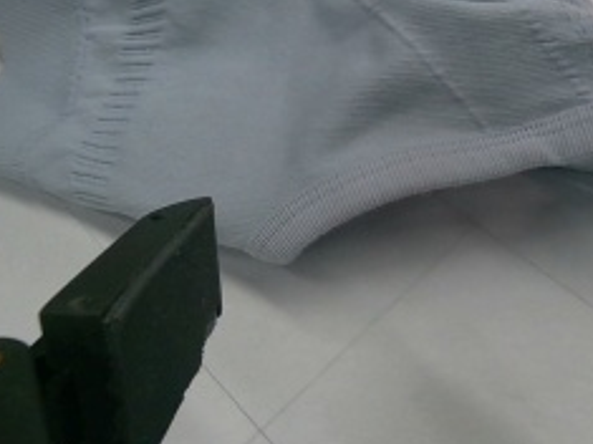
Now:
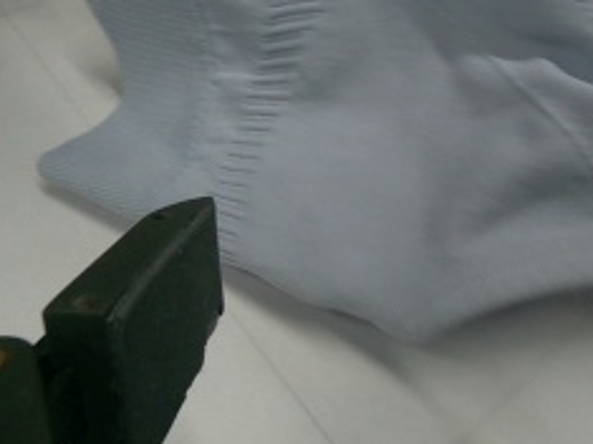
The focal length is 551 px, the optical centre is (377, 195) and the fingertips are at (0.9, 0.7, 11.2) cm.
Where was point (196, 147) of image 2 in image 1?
[73, 102]
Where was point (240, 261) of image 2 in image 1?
[112, 204]
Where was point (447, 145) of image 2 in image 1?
[309, 72]
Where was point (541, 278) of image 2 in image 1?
[392, 185]
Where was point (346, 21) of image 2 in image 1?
out of view
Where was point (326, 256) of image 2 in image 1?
[194, 189]
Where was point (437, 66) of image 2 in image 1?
[299, 0]
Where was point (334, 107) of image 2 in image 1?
[204, 50]
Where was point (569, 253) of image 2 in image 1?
[419, 160]
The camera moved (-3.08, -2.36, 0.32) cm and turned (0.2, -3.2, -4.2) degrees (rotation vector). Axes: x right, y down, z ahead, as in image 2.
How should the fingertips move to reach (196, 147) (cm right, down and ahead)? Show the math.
Match in image 1: (73, 102)
Lens distortion: small
Without the rotation = (73, 102) rotated by (-0.2, 3.2, 4.2) degrees = (119, 86)
Shift in x = 119 - 196 = -77 px
Pixels from centre = 119 - 377 = -258 px
Depth = (focal length * move right - pixels from centre * move ahead) / shift = (551 * (-3.08) - (-258) * 0.32) / (-77) = (-1697.08 - (-82.56)) / (-77) = -1614.52 / (-77) = 21.0 cm
Right of the camera = (x - centre x) * depth / focal length = (196 - 377) * 21.0 / 551 = -6.9 cm
Down from the camera = (y - centre y) * depth / focal length = (147 - 195) * 21.0 / 551 = -1.8 cm
From the fingertips = (right, down, depth) - fingertips = (-6.9, -1.8, 21.0) - (0.9, 0.7, 11.2) = (-7.8, -2.5, 9.8) cm
Between the fingers? no
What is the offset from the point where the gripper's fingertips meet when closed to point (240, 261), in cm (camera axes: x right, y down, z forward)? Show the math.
Match in image 1: (112, 204)
Lens distortion: small
Without the rotation = (112, 204) rotated by (-0.2, 3.2, 4.2) degrees = (149, 188)
Shift in x = 149 - 240 = -91 px
Pixels from centre = 149 - 377 = -228 px
Depth = (focal length * move right - pixels from centre * move ahead) / shift = (551 * (-3.08) - (-228) * 0.32) / (-91) = (-1697.08 - (-72.96)) / (-91) = -1624.12 / (-91) = 17.8 cm
Right of the camera = (x - centre x) * depth / focal length = (240 - 377) * 17.8 / 551 = -4.4 cm
Down from the camera = (y - centre y) * depth / focal length = (261 - 195) * 17.8 / 551 = 2.1 cm
From the fingertips = (right, down, depth) - fingertips = (-4.4, 2.1, 17.8) - (0.9, 0.7, 11.2) = (-5.3, 1.4, 6.6) cm
Between the fingers? no
